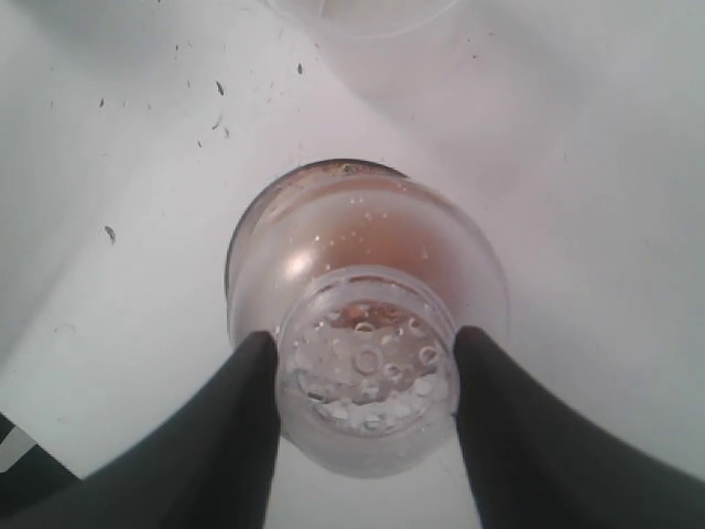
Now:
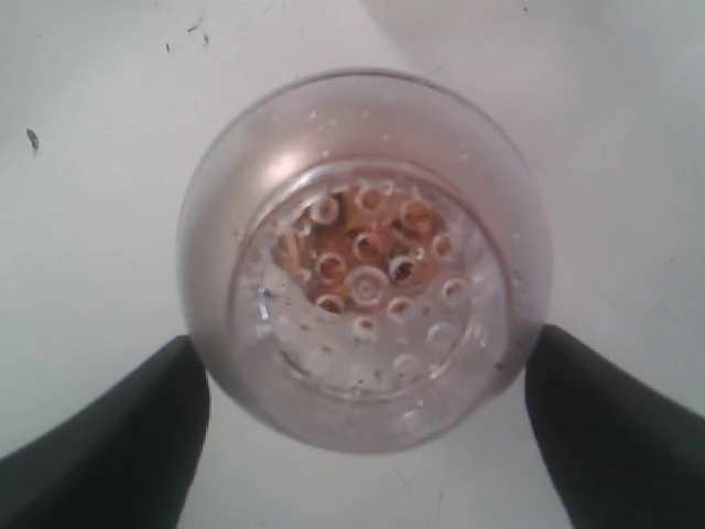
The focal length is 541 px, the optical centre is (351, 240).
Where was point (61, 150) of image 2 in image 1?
[132, 237]
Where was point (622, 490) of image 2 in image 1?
on the gripper
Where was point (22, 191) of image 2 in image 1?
[108, 273]
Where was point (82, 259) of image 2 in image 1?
[158, 319]
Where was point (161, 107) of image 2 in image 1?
[200, 190]
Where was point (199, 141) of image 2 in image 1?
[233, 211]
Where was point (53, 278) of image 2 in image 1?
[139, 337]
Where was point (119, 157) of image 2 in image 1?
[175, 234]
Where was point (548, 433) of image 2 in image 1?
on the gripper
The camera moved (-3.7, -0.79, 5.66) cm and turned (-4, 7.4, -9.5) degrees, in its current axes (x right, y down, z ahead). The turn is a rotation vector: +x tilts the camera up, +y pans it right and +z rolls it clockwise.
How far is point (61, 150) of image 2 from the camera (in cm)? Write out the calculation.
In image 1: (132, 237)
Lens distortion: small
Without the rotation = (132, 237) rotated by (4, -7.4, 9.5) degrees = (52, 153)
Parallax in x = 52 - 61 = -9 px, too small to triangulate
Estimated depth: about 28.3 cm
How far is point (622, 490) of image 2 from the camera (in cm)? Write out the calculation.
In image 1: it moves with the camera, so can't triangulate
Estimated depth: about 7.4 cm
